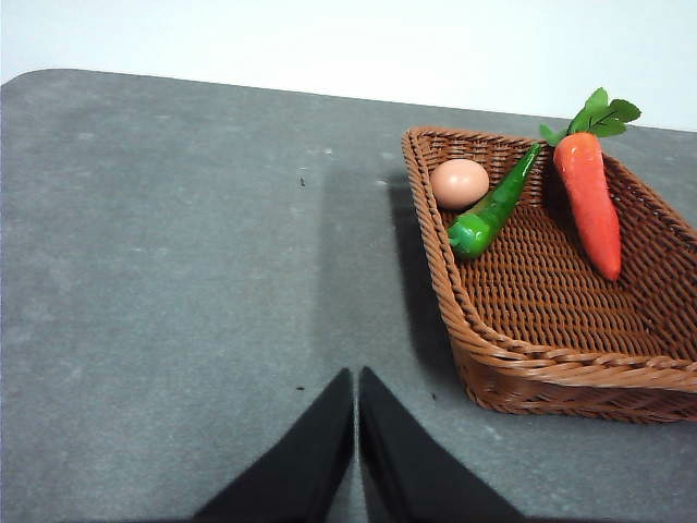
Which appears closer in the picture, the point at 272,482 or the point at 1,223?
the point at 272,482

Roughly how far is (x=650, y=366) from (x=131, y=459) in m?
0.237

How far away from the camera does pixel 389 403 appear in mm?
99

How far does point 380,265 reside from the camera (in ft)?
1.241

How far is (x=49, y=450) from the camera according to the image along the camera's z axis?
8.81 inches

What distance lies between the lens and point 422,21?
67.7 centimetres

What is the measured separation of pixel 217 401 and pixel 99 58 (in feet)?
1.973

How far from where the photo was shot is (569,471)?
9.83 inches

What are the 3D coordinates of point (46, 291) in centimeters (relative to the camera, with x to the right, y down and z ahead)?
(-19.3, 1.8, 30.9)

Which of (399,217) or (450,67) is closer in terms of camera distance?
(399,217)

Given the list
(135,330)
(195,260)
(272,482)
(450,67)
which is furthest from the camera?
(450,67)

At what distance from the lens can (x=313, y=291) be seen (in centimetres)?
34.1

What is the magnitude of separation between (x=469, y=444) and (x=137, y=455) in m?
0.161

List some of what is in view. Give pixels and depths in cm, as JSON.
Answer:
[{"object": "green pepper", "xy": [492, 207], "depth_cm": 39.2}, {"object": "basket", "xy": [545, 360], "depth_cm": 21.6}, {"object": "pinkish egg", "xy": [460, 183], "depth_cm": 42.1}, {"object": "red-orange carrot", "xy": [588, 202], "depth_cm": 40.3}]

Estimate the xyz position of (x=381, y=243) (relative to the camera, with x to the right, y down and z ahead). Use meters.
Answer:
(0.020, -0.015, 0.404)

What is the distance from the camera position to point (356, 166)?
0.526m

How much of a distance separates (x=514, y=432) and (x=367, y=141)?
1.341ft

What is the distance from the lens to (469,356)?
0.224 metres
